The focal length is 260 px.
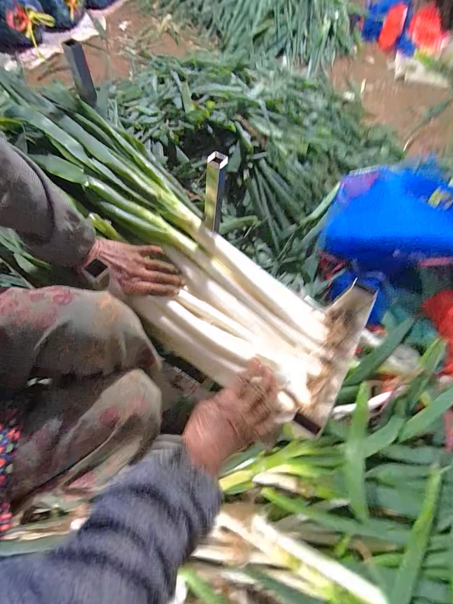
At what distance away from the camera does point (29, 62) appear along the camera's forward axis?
122.7cm

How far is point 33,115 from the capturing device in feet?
1.434

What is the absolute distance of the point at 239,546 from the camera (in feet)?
1.584

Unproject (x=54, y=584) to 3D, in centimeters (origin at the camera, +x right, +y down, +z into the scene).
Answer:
(-14.2, 23.3, 20.3)

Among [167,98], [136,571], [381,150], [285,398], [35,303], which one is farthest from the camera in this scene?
[381,150]

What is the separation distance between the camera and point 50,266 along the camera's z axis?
0.413m

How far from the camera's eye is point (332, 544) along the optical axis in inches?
20.38

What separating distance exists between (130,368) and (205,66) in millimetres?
1146

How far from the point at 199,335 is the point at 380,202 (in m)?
0.757

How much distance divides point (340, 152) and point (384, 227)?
0.425 meters

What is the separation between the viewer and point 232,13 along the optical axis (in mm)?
1385

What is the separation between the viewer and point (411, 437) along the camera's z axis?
57.8 cm

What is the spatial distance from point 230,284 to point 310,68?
1.560 metres

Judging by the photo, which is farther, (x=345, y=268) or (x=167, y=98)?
(x=167, y=98)

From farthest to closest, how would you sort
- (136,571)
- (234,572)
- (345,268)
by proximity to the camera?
(345,268), (234,572), (136,571)

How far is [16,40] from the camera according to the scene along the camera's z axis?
1202 mm

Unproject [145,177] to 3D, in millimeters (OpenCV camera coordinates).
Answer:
(-149, -229, 480)

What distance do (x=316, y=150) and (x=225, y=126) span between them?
0.358 meters

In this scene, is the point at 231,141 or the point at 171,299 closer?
the point at 171,299

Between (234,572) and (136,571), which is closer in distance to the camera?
(136,571)

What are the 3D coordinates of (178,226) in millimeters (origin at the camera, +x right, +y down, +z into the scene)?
(-89, -137, 473)

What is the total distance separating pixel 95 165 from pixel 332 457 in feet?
2.343

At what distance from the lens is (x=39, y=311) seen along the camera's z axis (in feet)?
0.901
